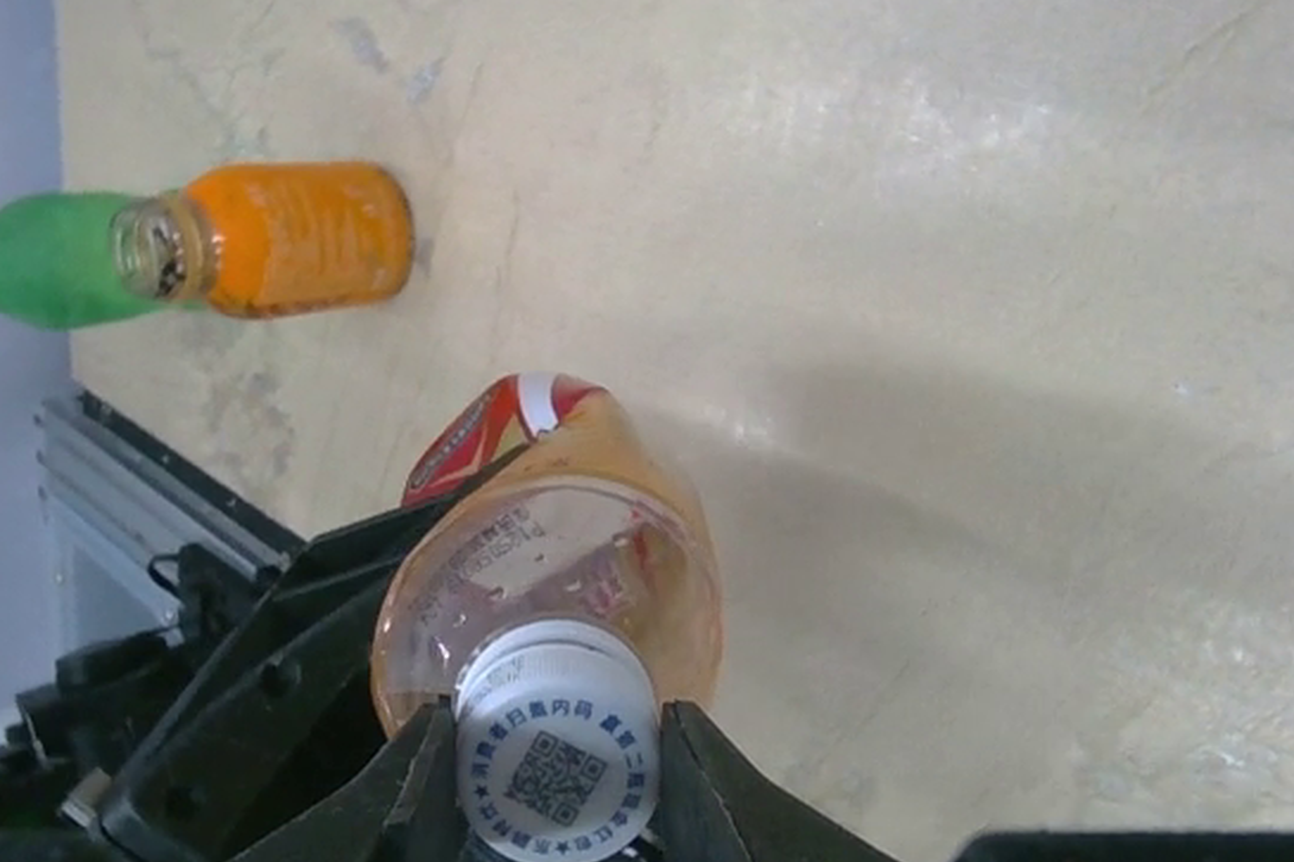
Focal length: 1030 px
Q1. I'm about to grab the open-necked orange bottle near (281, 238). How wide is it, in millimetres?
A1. 59 millimetres

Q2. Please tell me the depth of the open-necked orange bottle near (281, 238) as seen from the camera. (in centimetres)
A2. 40.1 centimetres

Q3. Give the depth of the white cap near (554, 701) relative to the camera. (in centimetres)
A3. 13.6 centimetres

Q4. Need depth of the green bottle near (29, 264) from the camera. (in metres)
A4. 0.443 metres

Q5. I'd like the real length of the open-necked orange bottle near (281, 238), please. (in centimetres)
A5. 12.1 centimetres

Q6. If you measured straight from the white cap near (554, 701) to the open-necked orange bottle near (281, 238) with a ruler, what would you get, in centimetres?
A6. 31.2 centimetres

